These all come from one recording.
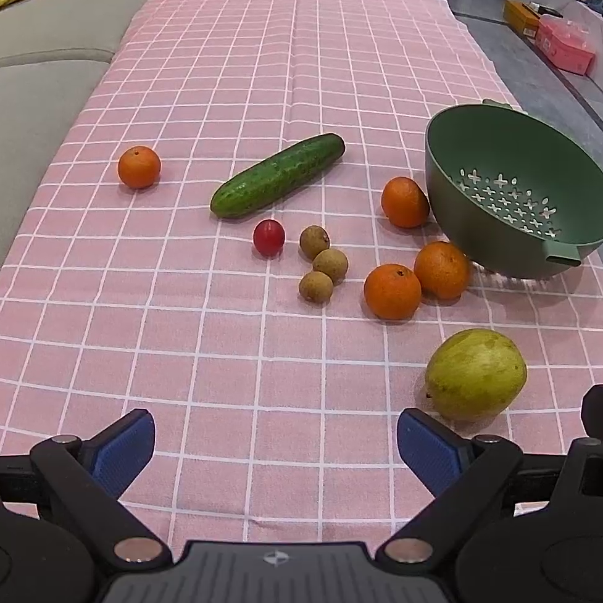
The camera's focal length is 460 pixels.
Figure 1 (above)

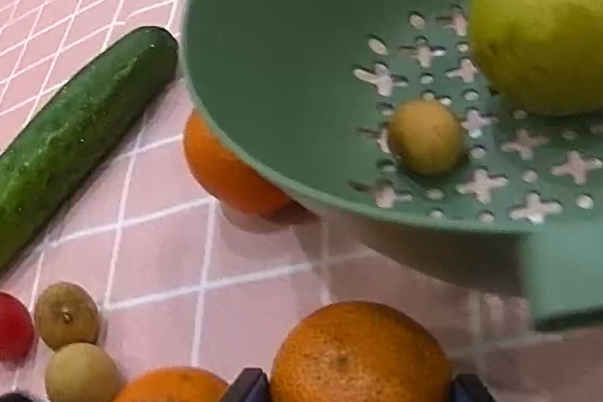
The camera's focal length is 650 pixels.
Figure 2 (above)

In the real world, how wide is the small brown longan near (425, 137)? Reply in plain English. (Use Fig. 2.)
From the image, the width of the small brown longan near (425, 137) is estimated at 2.3 centimeters.

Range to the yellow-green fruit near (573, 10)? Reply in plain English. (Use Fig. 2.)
The yellow-green fruit near (573, 10) sits 16.6 centimeters from the camera.

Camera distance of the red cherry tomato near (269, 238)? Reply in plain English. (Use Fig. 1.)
The red cherry tomato near (269, 238) lies at roughly 38.4 centimeters from the camera.

